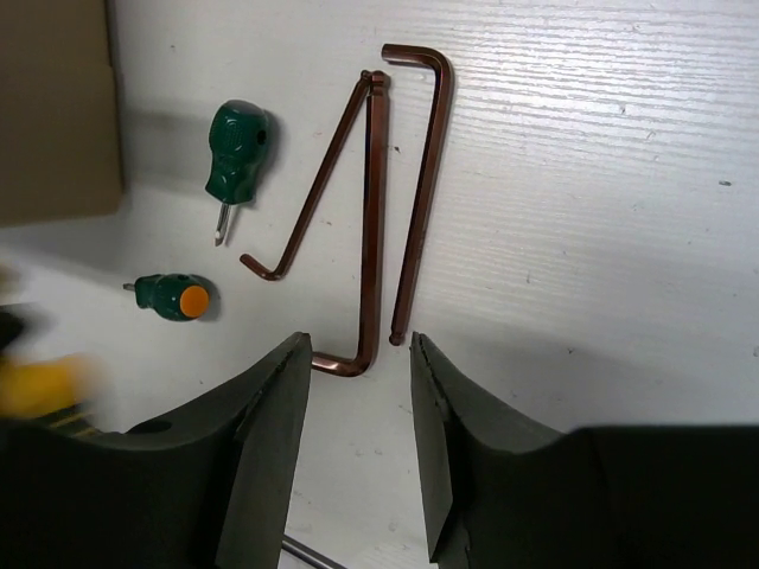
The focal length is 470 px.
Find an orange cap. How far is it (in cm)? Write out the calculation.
Location: (193, 301)
Endpoints: (182, 313), (205, 290)
Size in pixels = sqrt((205 - 182)^2 + (313 - 290)^2) = 33 px
Physical size: about 2.2 cm
Distance = focal length * physical size / size in pixels = 470 * 2.2 / 33 = 31.3 cm
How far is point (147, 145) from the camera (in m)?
0.336
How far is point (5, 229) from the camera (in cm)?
44.7
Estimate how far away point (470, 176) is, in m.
0.238
